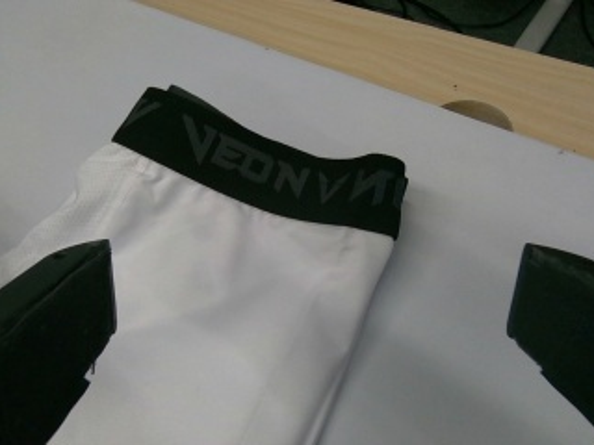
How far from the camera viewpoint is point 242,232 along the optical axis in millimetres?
206

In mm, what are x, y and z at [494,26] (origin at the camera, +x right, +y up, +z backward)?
(618, 616, -1302)

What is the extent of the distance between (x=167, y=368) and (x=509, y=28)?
4.862 ft

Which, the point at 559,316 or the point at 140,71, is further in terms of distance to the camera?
the point at 140,71

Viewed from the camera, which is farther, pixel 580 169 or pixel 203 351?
pixel 580 169

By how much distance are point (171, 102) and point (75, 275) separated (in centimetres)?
15.2

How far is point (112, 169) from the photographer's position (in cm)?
20.2

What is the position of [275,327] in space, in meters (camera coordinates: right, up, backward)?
(-0.010, -0.048, -0.183)

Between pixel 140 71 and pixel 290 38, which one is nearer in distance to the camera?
pixel 140 71

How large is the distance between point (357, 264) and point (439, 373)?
0.180ft

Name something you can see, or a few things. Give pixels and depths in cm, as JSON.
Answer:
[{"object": "waistband", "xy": [286, 177], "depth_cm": 20.3}]

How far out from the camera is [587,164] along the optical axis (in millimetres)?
213

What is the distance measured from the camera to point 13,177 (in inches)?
10.03

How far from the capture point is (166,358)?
181mm

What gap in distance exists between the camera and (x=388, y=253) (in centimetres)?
18.1

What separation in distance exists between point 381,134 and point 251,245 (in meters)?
0.10

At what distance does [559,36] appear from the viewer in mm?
1246

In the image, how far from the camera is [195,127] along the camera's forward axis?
7.90 inches
